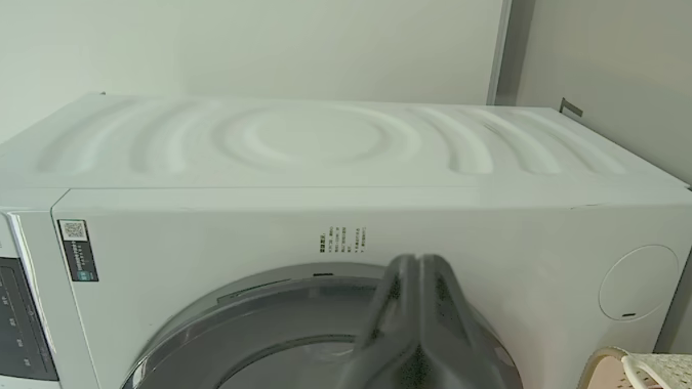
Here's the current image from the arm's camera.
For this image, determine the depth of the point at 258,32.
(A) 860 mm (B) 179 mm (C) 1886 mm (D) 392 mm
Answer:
A
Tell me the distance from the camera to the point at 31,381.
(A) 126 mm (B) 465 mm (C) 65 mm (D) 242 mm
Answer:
B
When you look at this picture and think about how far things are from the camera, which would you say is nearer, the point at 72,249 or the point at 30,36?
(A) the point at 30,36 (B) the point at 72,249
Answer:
B
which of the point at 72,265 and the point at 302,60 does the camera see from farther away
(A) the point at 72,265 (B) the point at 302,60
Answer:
B
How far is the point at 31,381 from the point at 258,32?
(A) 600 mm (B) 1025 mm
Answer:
A
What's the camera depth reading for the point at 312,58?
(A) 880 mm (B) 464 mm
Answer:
A
